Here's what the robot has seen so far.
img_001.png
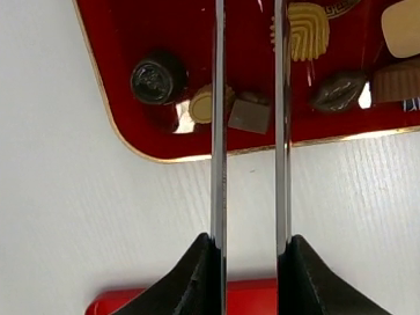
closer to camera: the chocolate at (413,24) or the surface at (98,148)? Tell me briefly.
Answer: That would be the chocolate at (413,24).
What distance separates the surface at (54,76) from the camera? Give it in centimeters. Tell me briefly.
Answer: 27.6 centimeters or so.
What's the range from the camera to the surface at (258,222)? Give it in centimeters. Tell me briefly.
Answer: I'd say 27.4 centimeters.
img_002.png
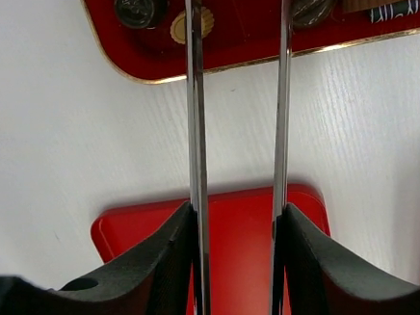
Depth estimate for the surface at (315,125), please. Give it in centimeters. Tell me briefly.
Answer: About 24.1 centimeters from the camera.
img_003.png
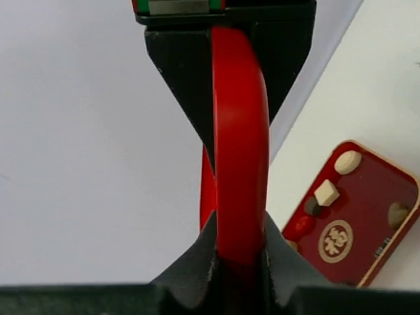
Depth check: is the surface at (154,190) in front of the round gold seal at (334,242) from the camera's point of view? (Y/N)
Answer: N
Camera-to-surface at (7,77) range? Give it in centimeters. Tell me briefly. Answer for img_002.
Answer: Looks like 27.0 centimeters.
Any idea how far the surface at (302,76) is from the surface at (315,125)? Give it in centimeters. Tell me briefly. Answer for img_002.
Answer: Roughly 3.4 centimeters in a straight line.
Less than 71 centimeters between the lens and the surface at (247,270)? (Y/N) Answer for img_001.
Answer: Y
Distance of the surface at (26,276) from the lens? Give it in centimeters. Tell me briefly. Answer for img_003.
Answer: Estimated at 64.7 centimeters.
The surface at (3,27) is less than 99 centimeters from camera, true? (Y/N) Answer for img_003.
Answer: Y
